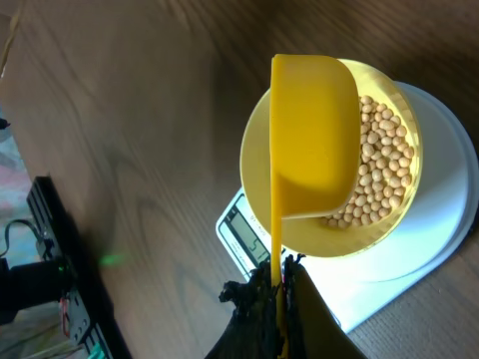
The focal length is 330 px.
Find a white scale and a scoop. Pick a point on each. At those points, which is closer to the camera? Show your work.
White scale: at (360, 279), depth ≈ 22.5 cm
Scoop: at (314, 115), depth ≈ 10.4 cm
Depths: 10.4 < 22.5
Closer to the camera: scoop
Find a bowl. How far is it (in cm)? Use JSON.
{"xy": [311, 238], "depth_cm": 21.6}
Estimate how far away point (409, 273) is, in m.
0.207
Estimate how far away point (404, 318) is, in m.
0.241
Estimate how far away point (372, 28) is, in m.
0.258
